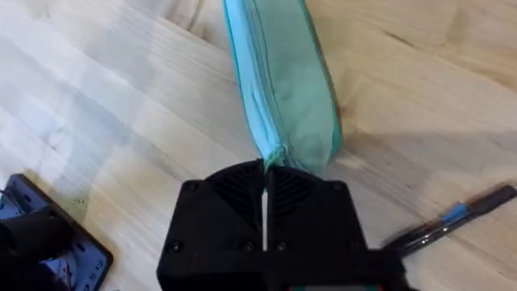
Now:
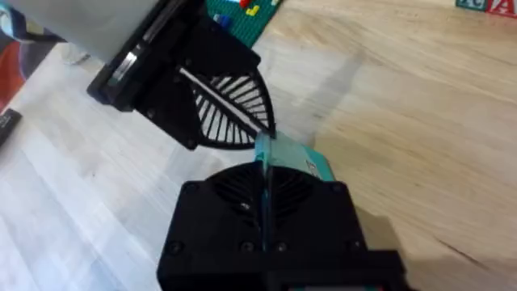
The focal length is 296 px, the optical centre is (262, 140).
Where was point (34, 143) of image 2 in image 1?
out of view
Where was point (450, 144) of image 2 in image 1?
out of view
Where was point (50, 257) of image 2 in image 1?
[29, 101]
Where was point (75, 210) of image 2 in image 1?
[41, 55]
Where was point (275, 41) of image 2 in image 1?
out of view
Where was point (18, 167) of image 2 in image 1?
out of view
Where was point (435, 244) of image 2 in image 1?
[382, 38]
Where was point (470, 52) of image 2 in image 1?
out of view
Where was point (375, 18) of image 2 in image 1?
out of view
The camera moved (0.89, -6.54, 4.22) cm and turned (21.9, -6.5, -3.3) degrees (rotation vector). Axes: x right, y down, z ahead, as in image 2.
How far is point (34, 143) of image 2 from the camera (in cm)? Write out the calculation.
Same point in image 1: out of view, so can't triangulate
Depth ≈ 52.6 cm
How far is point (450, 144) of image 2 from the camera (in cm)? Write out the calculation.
Same point in image 1: out of view, so can't triangulate
Depth ≈ 26.8 cm
